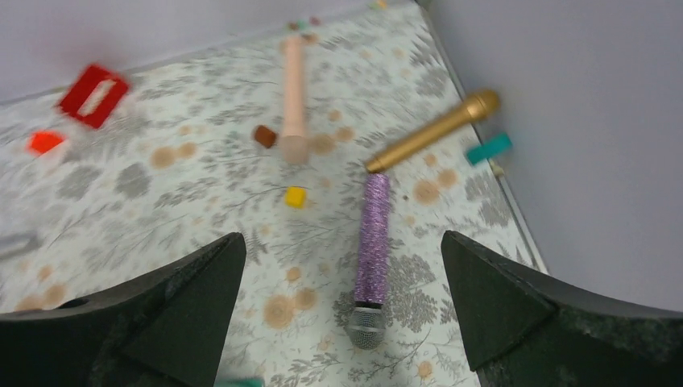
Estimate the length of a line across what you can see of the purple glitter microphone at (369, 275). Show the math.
Actual size ≈ 23.8 cm
Endpoints: (363, 348), (379, 174)
Size in the image = sqrt((379 - 363)^2 + (348 - 174)^2) = 175 px
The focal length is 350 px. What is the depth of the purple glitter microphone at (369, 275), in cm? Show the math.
Distance = focal length * actual size / size in the image = 350 * 23.8 / 175 = 47.6 cm
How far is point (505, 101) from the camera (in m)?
0.534
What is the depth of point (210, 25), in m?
0.603
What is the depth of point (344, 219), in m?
0.529
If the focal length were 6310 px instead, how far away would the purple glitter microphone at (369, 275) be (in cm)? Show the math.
Distance = focal length * actual size / size in the image = 6310 * 23.8 / 175 = 858.2 cm
